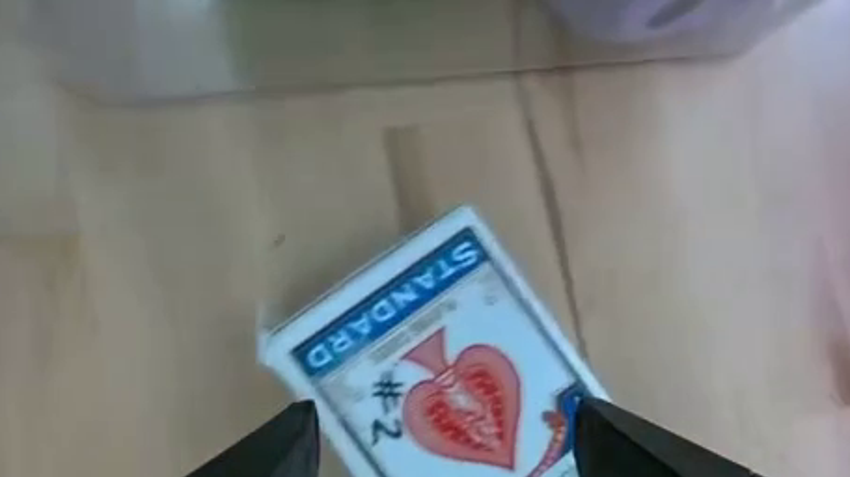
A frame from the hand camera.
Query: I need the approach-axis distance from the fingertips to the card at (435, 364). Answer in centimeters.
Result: 5.5
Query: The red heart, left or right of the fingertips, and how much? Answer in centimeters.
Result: right by 0.6
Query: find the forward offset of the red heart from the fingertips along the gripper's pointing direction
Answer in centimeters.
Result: 5.1
